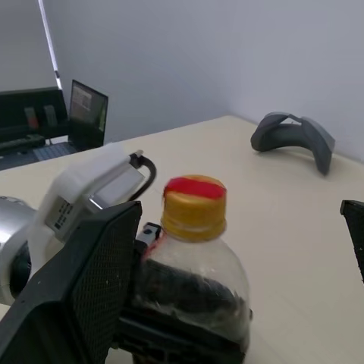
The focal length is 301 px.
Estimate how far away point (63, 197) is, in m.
0.13
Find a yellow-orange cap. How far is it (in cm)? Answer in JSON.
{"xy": [192, 205], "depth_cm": 12.4}
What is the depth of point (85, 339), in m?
0.06
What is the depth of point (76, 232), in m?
0.07
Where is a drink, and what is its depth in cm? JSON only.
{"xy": [188, 298], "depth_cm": 13.5}
